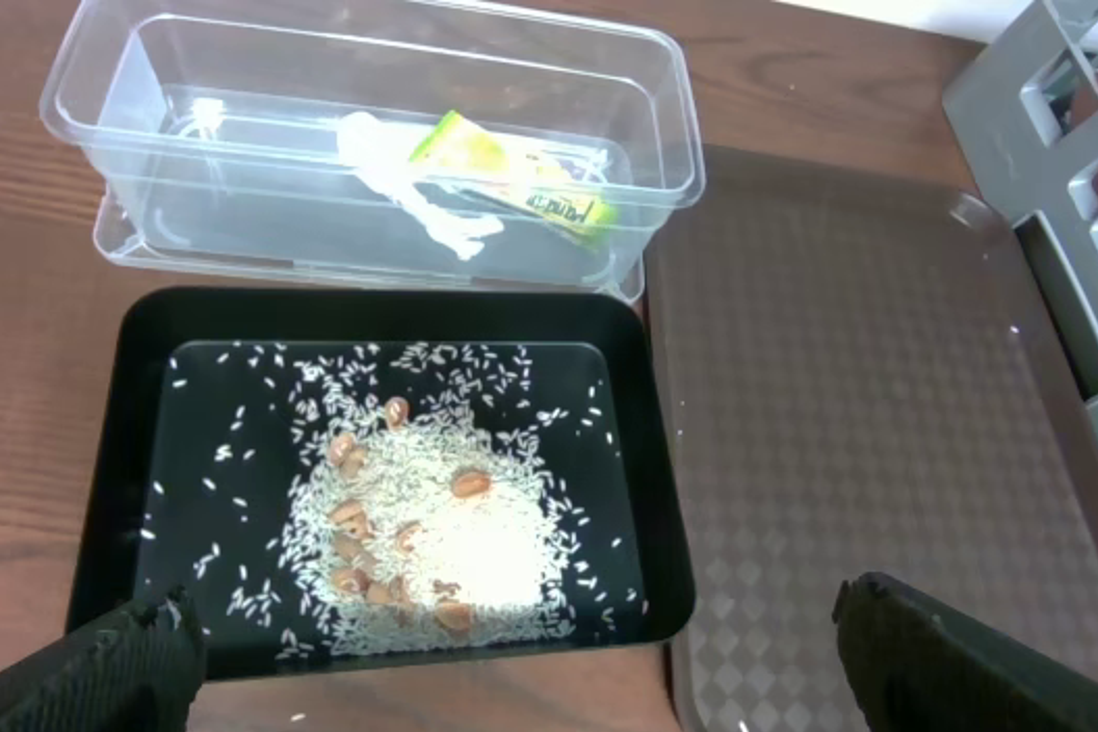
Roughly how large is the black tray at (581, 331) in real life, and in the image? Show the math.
Actual span: about 27.3 cm
Edges: (94, 484), (672, 484)
Span in pixels = 672 - 94 = 578 px
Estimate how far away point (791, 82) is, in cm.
56.0
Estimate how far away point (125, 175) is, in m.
0.329
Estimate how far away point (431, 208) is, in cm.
34.8
